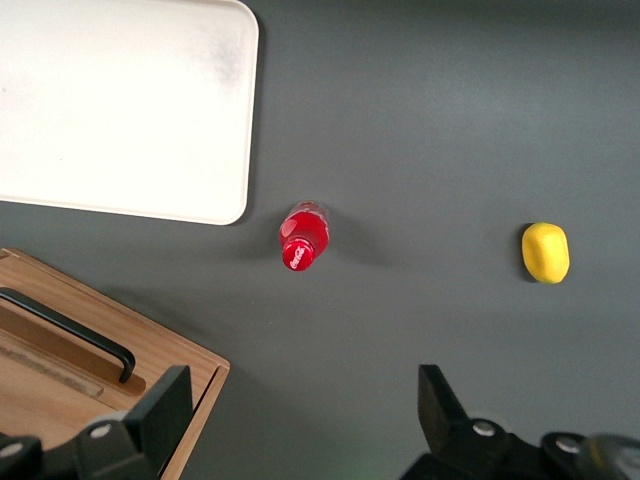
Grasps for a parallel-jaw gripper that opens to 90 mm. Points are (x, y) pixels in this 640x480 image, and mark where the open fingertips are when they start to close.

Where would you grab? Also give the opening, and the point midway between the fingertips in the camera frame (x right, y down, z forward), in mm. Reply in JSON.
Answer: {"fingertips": [[511, 265], [573, 234]], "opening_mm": 88, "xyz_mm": [286, 13, 503]}

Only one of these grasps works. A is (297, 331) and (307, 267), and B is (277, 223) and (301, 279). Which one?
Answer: B

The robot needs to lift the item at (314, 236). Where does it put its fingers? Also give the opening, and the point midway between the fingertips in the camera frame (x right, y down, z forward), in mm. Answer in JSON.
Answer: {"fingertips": [[273, 230], [331, 248]], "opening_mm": 57, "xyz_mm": [-21, -1, 359]}

